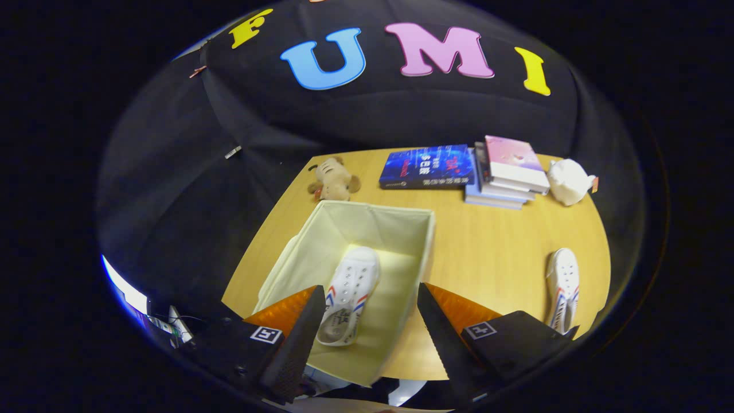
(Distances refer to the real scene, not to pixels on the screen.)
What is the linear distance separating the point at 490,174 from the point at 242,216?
3.620ft

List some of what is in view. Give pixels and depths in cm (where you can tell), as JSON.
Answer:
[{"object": "blue book", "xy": [427, 166], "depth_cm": 50.6}, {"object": "white plush toy", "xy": [567, 180]}, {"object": "wooden bench", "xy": [487, 252], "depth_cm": 34.5}, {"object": "open storage box", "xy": [298, 258], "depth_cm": 27.9}, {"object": "brown plush toy", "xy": [334, 179], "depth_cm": 55.7}]

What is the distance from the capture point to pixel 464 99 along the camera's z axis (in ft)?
1.700

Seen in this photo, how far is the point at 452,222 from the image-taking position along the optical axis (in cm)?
42.4

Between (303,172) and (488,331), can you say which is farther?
(303,172)

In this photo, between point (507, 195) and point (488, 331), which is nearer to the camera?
point (488, 331)

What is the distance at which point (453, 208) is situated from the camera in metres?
0.451

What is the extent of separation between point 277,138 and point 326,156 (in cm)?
31.4

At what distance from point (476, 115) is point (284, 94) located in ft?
2.714

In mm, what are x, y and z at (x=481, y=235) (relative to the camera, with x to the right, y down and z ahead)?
(251, 57, 377)

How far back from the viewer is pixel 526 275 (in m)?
0.275

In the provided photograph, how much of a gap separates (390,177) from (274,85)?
0.737 metres

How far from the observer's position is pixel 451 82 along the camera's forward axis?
1.554 feet

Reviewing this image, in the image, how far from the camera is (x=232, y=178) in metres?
0.795

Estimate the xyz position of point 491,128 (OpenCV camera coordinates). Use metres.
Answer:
(0.494, -0.404, 0.587)

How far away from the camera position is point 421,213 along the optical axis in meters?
0.258

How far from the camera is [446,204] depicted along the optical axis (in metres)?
0.466

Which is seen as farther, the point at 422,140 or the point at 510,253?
the point at 422,140
